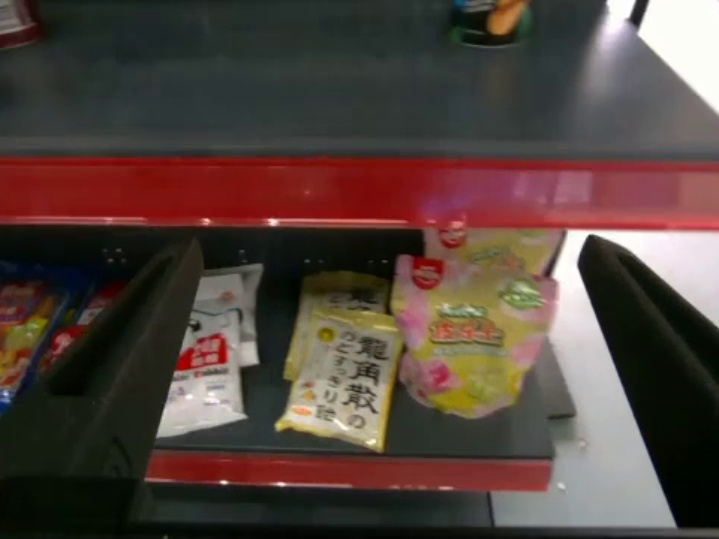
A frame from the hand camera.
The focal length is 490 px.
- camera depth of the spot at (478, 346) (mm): 556
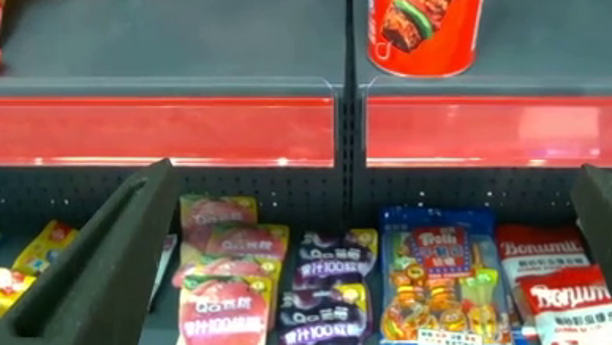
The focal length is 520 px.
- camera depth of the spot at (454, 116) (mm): 281
